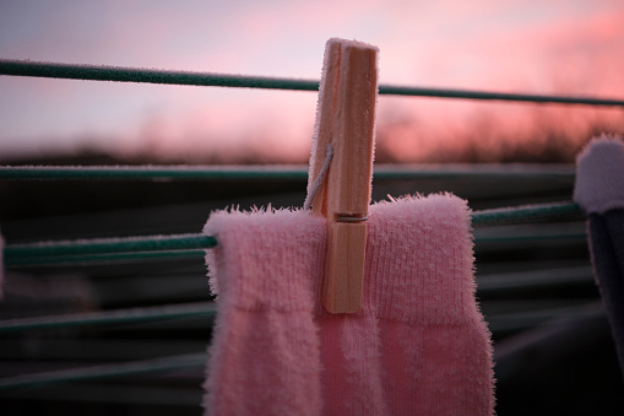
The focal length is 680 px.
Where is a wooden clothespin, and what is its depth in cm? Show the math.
Pixel: (345, 167)
Edges: (340, 312), (350, 42)
Apparent size = √((350 − 340)² + (312 − 42)²) = 270 px
True size ≈ 7.1 cm
Depth = focal length × true size ÷ apparent size = 680 × 7.1 ÷ 270 = 17.9 cm
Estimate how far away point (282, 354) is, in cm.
17.5
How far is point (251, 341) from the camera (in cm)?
17.5
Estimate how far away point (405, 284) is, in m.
0.196
